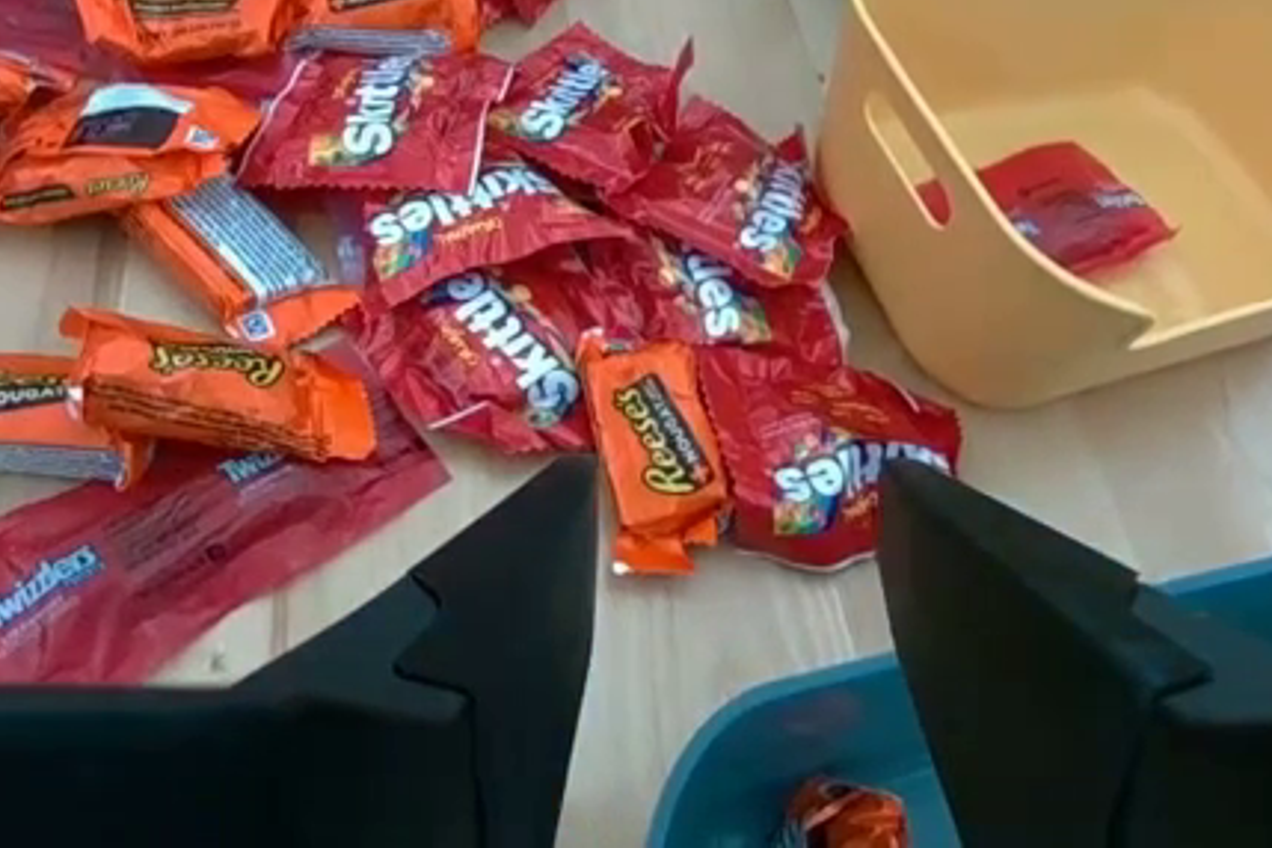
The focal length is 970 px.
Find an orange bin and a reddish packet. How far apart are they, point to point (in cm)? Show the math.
Orange bin: pixel (1175, 37), depth ≈ 37.4 cm
Reddish packet: pixel (96, 579), depth ≈ 21.8 cm
Offset in the image plane ≈ 37.2 cm
Depth offset = 37.4 − 21.8 = 15.6 cm
Straight-line distance = √(offset in the image plane² + depth offset²) = √(37.2² + 15.6²) = 40.3 cm
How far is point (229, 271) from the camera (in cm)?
25.9
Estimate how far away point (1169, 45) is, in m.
0.38
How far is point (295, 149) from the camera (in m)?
0.28
